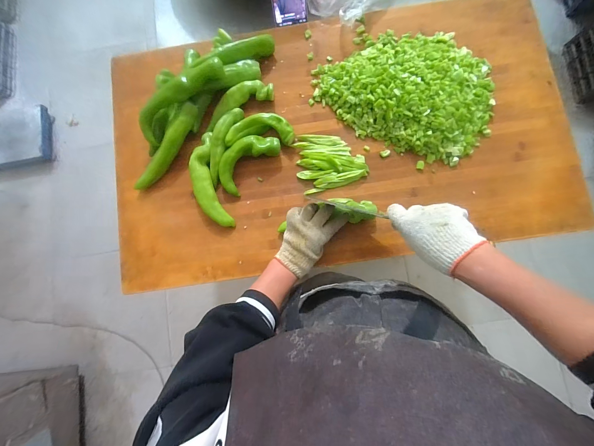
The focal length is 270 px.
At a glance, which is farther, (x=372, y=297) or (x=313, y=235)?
(x=313, y=235)

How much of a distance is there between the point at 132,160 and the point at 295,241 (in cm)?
40.6

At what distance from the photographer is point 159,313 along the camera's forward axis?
1366 mm

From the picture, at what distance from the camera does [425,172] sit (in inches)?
22.18

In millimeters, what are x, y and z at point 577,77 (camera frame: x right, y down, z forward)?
(1420, -739, 1376)

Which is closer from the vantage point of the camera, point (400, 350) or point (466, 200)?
point (400, 350)

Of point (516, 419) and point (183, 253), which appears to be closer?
point (516, 419)

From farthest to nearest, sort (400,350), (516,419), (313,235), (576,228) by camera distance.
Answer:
(576,228)
(313,235)
(400,350)
(516,419)

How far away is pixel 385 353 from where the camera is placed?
0.222 metres

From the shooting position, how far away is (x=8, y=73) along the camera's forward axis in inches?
62.56

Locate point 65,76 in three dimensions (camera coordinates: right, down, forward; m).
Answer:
(-1.336, -0.844, 1.566)

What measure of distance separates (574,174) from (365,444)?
68.6 cm

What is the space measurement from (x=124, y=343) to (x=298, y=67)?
59.20 inches

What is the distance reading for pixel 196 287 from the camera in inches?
54.65

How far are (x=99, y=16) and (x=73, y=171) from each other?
0.988m

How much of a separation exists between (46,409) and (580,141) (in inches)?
110.01

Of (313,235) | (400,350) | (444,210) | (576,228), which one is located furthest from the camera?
(576,228)

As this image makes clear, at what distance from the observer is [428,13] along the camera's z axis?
1.977 ft

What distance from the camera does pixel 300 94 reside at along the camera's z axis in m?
0.596

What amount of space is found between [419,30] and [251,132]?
441 mm

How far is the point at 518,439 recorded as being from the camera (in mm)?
162

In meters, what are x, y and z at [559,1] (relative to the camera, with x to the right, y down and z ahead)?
(1.358, -1.145, 1.403)

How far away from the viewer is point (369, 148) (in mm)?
571
